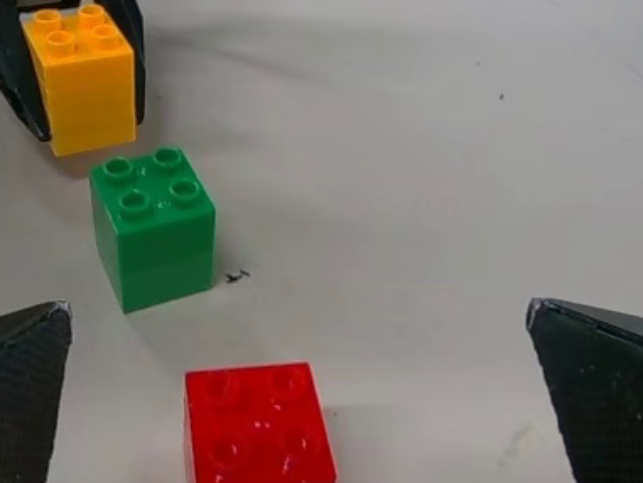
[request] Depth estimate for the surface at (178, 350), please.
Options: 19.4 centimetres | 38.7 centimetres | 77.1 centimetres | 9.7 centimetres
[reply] 19.4 centimetres
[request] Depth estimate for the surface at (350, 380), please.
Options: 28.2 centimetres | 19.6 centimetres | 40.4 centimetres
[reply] 19.6 centimetres
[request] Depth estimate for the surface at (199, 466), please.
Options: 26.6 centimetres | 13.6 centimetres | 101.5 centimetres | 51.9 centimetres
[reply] 13.6 centimetres
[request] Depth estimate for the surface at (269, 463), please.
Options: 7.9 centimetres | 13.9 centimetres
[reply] 13.9 centimetres
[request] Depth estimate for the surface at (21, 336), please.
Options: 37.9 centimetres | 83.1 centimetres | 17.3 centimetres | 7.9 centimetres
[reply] 7.9 centimetres
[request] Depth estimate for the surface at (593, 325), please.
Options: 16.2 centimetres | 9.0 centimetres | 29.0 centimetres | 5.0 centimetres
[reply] 9.0 centimetres
